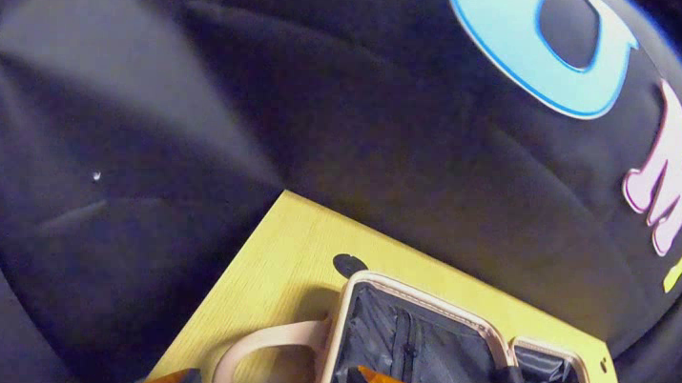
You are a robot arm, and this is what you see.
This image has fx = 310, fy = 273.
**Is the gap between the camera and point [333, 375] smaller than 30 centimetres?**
yes

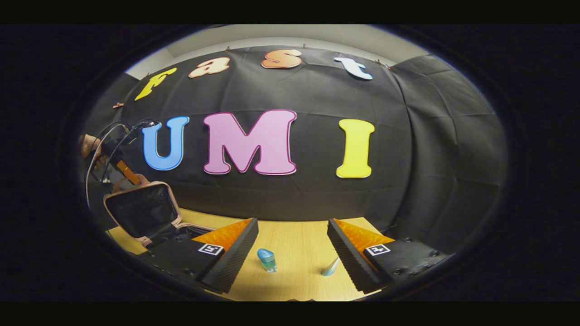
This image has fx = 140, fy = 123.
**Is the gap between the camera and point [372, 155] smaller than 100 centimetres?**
yes

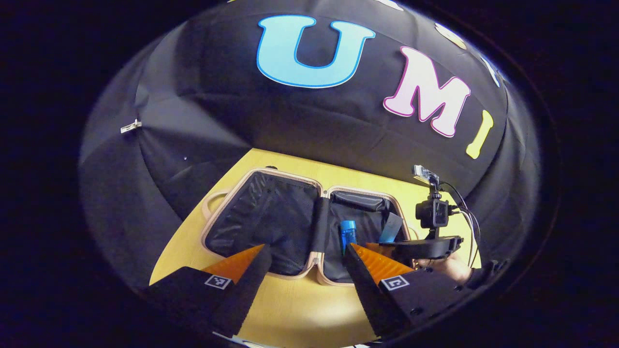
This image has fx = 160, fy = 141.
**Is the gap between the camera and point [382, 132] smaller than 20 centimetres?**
no

